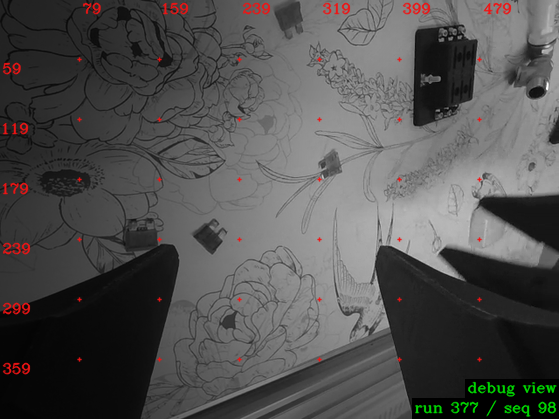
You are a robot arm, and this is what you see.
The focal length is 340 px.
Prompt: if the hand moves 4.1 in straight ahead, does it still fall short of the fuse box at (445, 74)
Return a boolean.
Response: true

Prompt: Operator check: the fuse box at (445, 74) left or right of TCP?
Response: right

